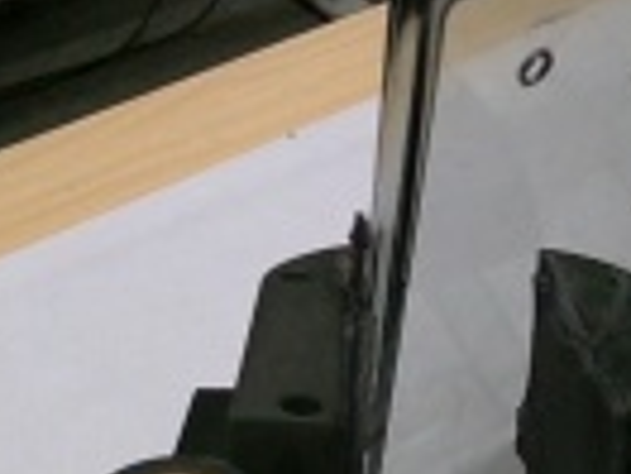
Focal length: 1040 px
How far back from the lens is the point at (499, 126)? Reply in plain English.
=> The camera is 0.084 m from the point at (499, 126).
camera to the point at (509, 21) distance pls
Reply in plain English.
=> Approximately 0.077 m.
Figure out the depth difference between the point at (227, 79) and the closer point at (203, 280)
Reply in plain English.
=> Close to 0.140 m.
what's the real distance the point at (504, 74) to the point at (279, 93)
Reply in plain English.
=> Roughly 0.355 m.
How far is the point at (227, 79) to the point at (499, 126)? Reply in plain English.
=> Looks like 0.370 m.
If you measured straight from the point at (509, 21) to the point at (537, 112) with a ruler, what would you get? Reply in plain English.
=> approx 0.011 m
